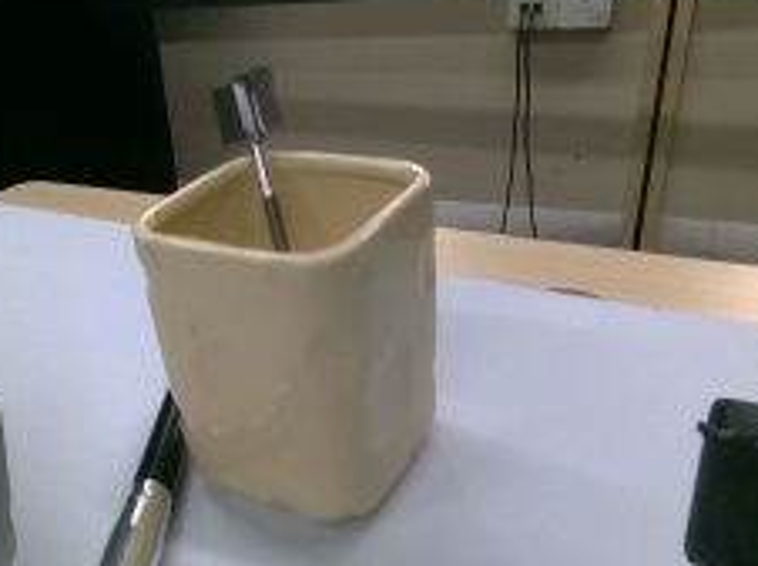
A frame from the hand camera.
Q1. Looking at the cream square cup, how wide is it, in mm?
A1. 96 millimetres.

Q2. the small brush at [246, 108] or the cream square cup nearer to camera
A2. The cream square cup.

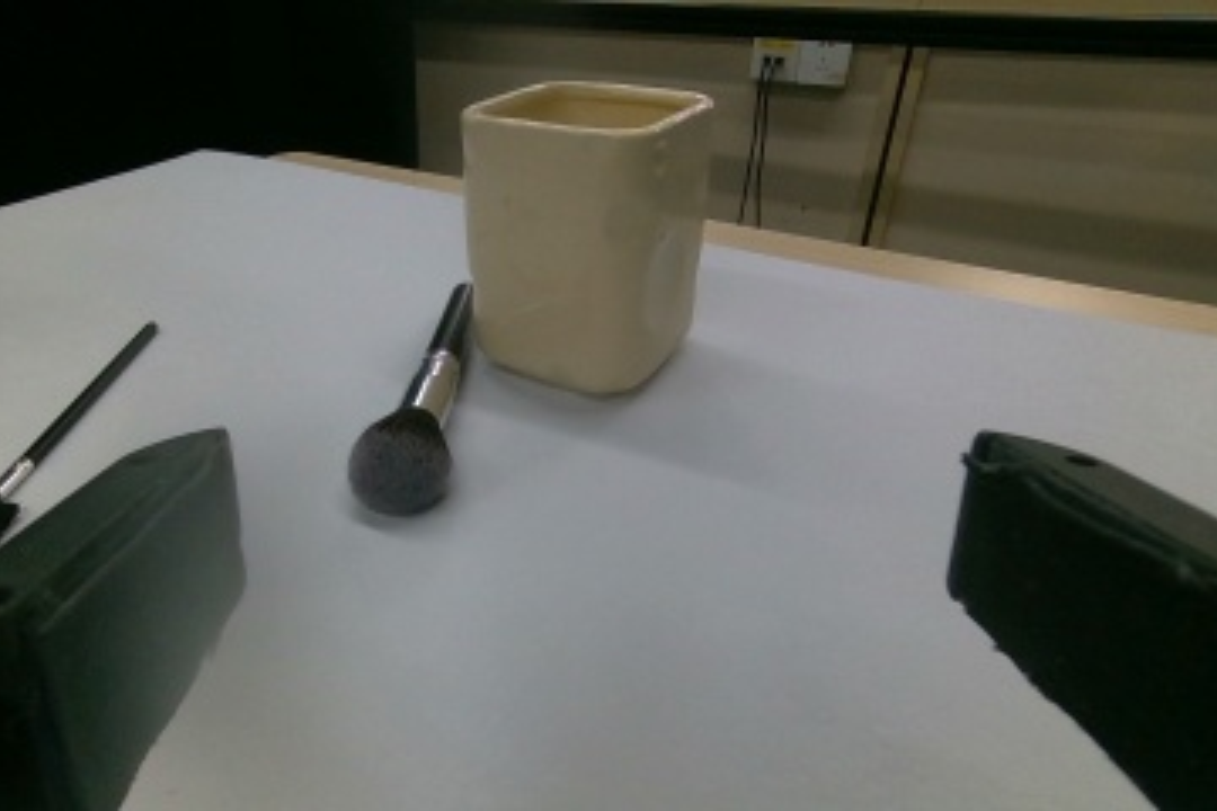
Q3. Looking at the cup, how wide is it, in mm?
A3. 93 millimetres.

